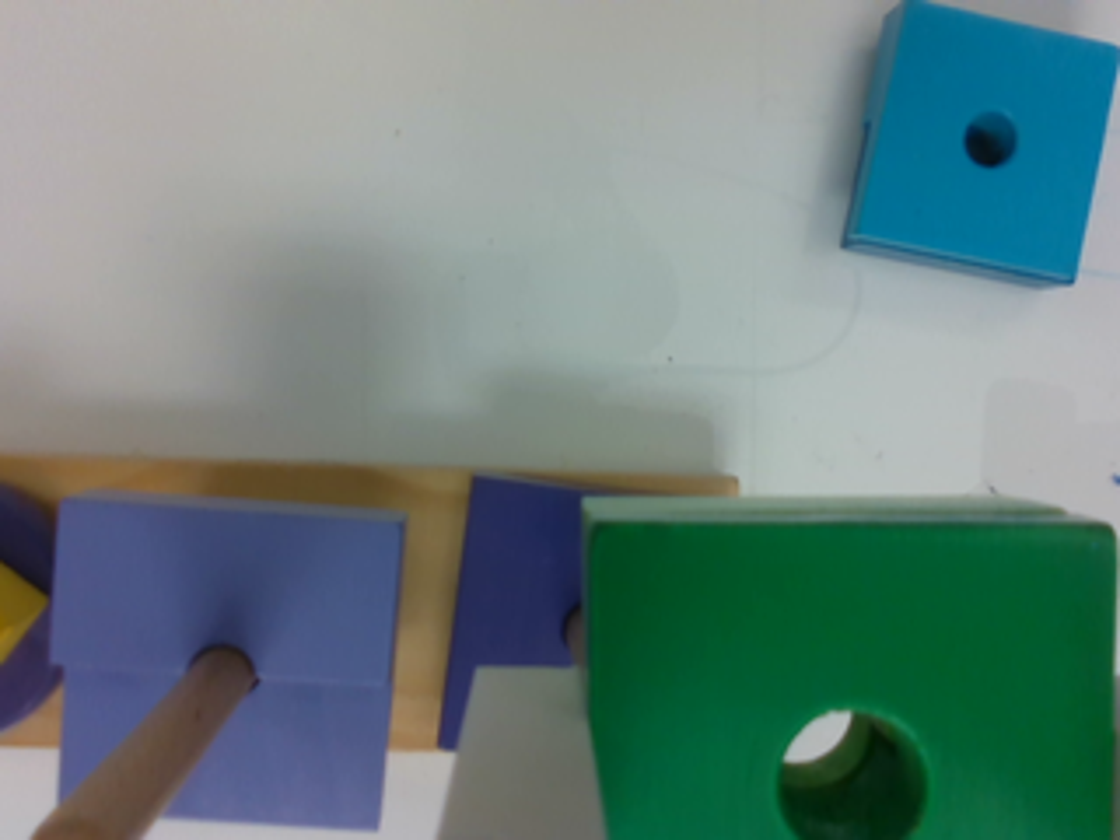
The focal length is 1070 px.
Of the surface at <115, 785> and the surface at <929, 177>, the surface at <115, 785> is higher.
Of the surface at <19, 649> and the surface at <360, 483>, the surface at <19, 649> is higher.
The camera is 339mm above the table.
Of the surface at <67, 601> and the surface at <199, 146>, the surface at <199, 146> is lower.
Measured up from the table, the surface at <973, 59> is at 25mm.
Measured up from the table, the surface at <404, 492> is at 17mm.
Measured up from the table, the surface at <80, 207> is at 0mm.
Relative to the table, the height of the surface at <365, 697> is 83mm.
